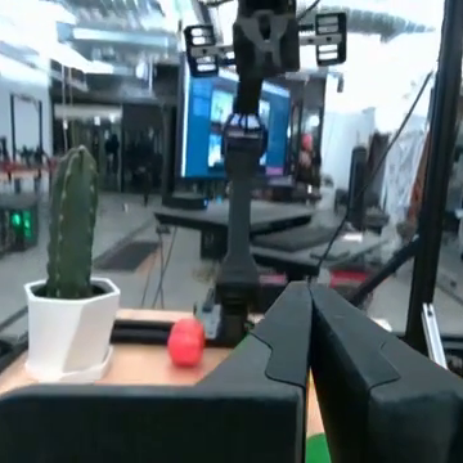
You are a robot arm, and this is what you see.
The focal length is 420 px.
In the photo, is the red fruit at <185, 340> right or left of the ribbed cactus?
Answer: right
Quick one: the red fruit at <185, 340> narrower than 78 millimeters?
Answer: yes
Considering only the image's vertical axis, to reach the ribbed cactus, which way does the red fruit at <185, 340> need to move?
Answer: up
